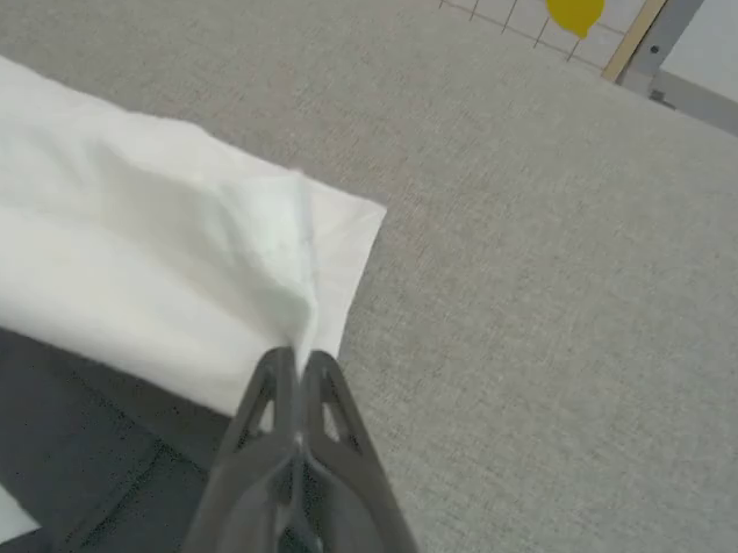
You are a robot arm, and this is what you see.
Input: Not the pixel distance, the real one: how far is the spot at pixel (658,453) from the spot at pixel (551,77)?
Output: That's roughly 229 mm.
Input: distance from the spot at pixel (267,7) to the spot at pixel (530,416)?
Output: That's roughly 261 mm.
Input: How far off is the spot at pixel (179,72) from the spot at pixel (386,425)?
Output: I get 197 mm.
